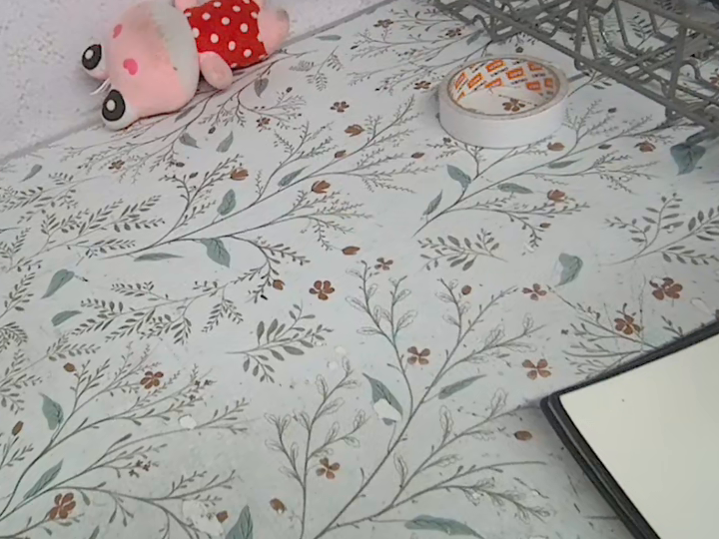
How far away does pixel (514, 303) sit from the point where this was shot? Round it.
~18 inches
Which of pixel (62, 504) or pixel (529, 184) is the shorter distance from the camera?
pixel (62, 504)
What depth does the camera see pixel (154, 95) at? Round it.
~24 inches
